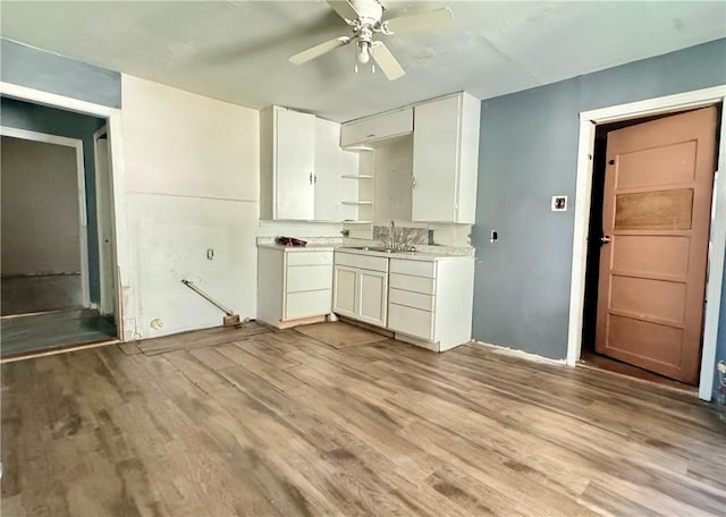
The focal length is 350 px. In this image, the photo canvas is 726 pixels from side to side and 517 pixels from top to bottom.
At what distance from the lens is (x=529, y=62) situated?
2742 mm

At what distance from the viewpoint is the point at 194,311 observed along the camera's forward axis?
3830mm

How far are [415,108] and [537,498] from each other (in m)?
3.42

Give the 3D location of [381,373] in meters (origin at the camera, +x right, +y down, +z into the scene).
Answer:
(0.15, 0.92, 2.81)

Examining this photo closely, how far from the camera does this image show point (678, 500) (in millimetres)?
1506

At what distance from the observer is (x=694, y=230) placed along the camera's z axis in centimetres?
264

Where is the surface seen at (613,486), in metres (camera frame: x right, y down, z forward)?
(1.12, 1.02, 1.58)

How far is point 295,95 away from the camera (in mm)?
3652

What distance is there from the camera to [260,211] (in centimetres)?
426

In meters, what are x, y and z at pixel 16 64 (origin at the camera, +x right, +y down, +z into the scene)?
(-2.67, -1.50, 2.73)

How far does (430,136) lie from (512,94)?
0.82 m

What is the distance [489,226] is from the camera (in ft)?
11.6

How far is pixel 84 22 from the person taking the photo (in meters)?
2.39

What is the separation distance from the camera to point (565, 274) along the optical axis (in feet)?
10.1

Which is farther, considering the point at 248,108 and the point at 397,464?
the point at 248,108

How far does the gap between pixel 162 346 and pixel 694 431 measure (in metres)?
4.00

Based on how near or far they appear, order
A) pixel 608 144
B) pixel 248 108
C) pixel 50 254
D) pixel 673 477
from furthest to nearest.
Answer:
pixel 50 254, pixel 248 108, pixel 608 144, pixel 673 477

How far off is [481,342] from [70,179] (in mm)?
7846

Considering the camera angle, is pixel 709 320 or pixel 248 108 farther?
pixel 248 108

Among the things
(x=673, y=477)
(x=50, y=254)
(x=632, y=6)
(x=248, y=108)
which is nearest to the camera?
(x=673, y=477)

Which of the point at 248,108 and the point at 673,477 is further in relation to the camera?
the point at 248,108

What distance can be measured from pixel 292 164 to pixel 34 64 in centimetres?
227

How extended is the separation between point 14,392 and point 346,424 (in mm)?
2216
